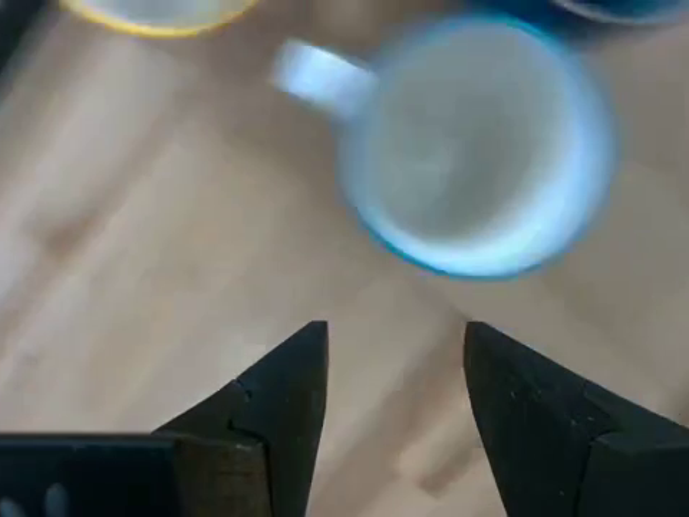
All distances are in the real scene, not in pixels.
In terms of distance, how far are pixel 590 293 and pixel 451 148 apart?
166 millimetres

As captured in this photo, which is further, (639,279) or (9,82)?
(9,82)

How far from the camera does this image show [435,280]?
1.026 ft

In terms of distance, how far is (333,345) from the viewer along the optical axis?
32.6 centimetres

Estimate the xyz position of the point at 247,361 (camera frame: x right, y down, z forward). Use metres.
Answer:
(-0.069, 0.073, 0.332)

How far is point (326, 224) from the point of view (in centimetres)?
30.8

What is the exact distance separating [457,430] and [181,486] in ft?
1.093

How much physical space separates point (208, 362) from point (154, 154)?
0.147m

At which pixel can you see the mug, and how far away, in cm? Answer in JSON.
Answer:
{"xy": [475, 147], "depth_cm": 15.3}

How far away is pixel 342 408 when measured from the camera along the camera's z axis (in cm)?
33.6

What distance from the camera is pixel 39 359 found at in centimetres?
33.9

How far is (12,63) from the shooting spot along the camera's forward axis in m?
0.295

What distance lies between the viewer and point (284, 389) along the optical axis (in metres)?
0.071

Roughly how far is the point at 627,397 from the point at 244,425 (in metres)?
0.296

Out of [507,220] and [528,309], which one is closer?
[507,220]

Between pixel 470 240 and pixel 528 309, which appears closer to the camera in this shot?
pixel 470 240

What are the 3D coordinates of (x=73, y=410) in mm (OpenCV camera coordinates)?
(-199, 112, 346)

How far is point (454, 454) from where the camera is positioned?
1.116ft
